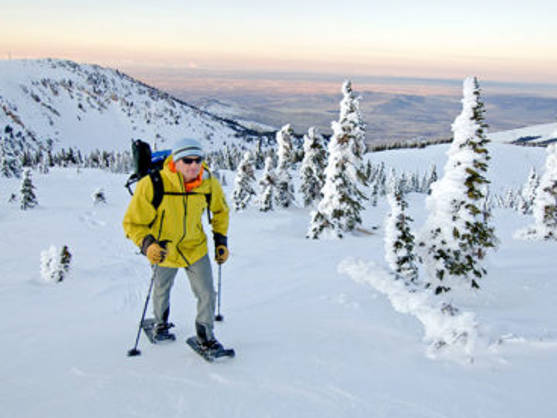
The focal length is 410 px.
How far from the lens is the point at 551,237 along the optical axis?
25.4 m

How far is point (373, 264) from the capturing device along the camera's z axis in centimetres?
1057

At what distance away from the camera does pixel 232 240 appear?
844 inches

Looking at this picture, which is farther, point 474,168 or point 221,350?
point 474,168

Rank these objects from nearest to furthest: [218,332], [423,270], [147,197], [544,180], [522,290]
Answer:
[147,197]
[218,332]
[522,290]
[423,270]
[544,180]

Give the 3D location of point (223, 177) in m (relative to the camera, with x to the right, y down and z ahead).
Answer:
(-9.76, -5.52, 73.59)

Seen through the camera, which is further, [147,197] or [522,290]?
[522,290]

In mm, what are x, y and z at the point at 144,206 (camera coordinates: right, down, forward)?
(-1585, -27, 4998)

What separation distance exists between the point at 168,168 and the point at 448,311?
413cm

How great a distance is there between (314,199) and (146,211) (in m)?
41.3

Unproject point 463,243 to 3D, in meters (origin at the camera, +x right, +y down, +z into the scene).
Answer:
(6.08, 1.12, 12.98)

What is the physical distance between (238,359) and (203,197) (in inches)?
83.1

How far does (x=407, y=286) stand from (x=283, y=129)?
38314 millimetres

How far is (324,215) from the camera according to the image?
29.6 meters

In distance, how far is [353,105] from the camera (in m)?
29.1

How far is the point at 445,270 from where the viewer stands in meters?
13.4

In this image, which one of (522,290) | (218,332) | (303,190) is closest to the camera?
(218,332)

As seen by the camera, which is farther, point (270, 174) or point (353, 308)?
point (270, 174)

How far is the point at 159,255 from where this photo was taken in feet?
15.9

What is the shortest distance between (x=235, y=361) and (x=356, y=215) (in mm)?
26235

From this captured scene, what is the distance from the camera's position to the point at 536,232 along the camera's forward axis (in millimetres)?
26086

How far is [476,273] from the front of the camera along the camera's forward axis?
43.6 ft

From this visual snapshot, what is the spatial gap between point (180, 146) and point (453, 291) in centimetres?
1175
